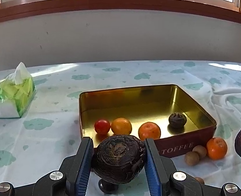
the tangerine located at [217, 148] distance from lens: 0.262 meters
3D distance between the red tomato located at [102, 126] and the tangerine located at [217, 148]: 0.209 meters
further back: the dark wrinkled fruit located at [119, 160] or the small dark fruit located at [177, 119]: the small dark fruit
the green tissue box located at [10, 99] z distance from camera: 0.350 meters
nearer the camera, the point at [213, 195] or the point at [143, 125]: the point at [213, 195]
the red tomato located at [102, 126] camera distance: 0.323 meters
